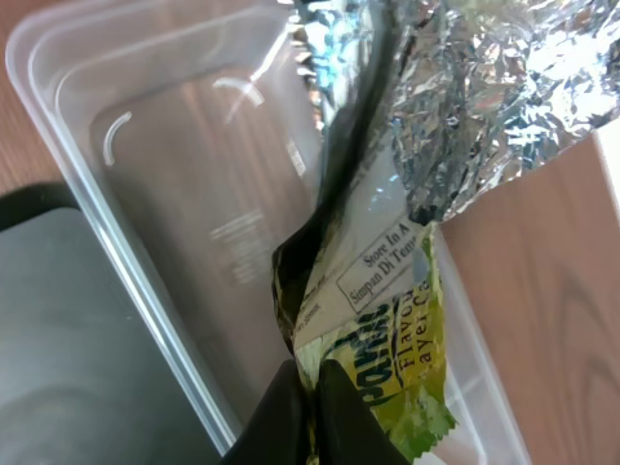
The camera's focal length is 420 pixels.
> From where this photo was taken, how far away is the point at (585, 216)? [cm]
Somewhere near 39 cm.
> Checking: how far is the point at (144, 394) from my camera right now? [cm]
Looks like 24 cm.
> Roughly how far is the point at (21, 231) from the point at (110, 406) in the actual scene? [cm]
Straight line: 11 cm.
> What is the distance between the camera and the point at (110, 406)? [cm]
Close to 24 cm.
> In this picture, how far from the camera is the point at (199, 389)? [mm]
254 mm from the camera.
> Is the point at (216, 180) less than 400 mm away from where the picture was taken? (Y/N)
Y.
